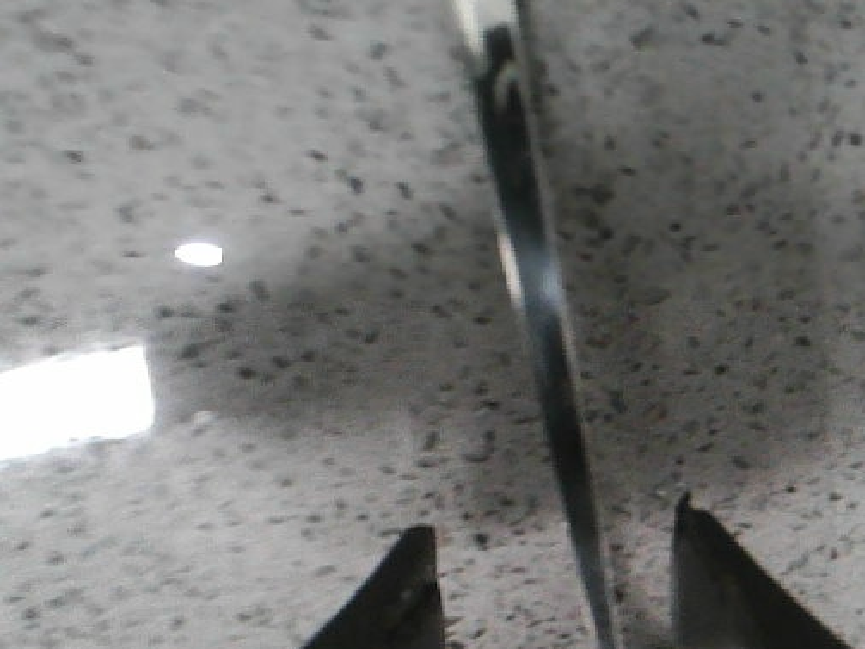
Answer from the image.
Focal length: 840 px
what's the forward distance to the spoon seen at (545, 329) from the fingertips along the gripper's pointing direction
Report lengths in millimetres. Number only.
30
